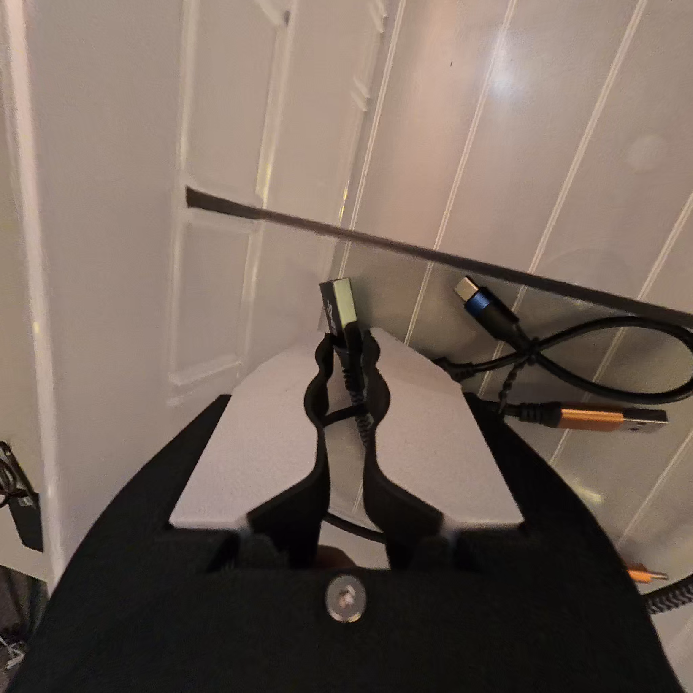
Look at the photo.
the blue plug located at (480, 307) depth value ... 12.2 centimeters
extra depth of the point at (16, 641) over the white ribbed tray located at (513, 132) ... 209.9 centimeters
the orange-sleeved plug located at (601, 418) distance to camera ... 11.3 centimeters
